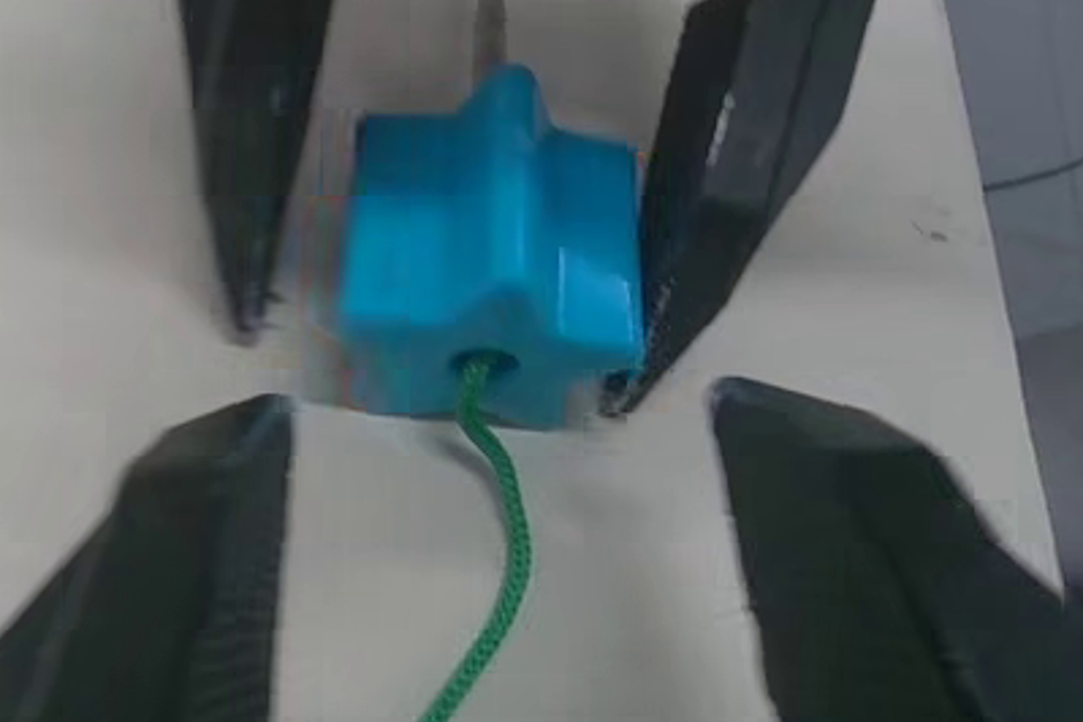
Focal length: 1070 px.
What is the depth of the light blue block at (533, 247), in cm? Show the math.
Actual span ~ 3.2 cm
Edges: (344, 230), (639, 257)
Apparent span = sqrt((639 - 344)**2 + (257 - 230)**2) = 296 px
Distance from the camera = focal length * actual span / apparent span = 1070 * 3.2 / 296 = 11.6 cm
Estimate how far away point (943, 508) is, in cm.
7.0
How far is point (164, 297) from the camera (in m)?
0.131
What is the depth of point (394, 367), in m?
0.118
